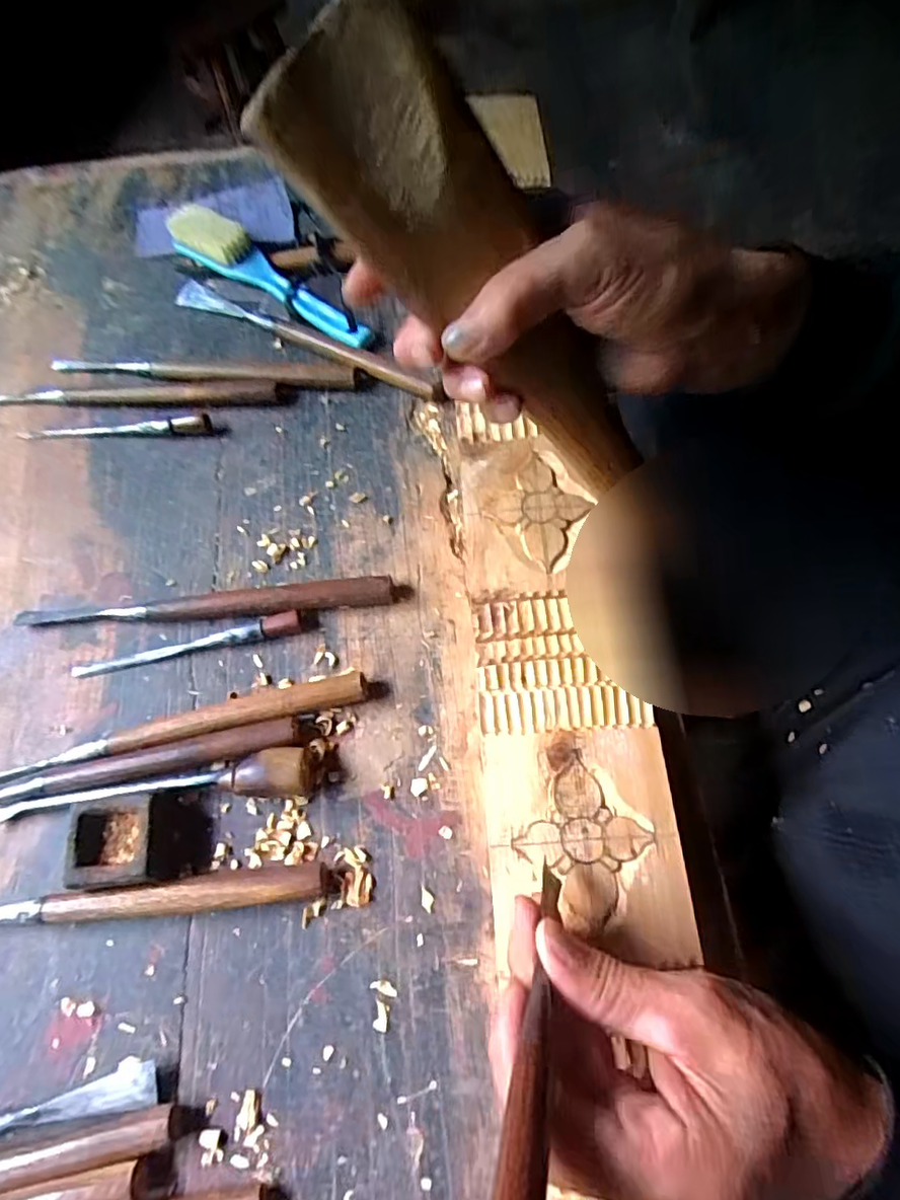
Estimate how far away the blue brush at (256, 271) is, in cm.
50.2
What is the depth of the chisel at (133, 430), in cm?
46.4
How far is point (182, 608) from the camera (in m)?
0.39
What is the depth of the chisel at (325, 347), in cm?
48.9
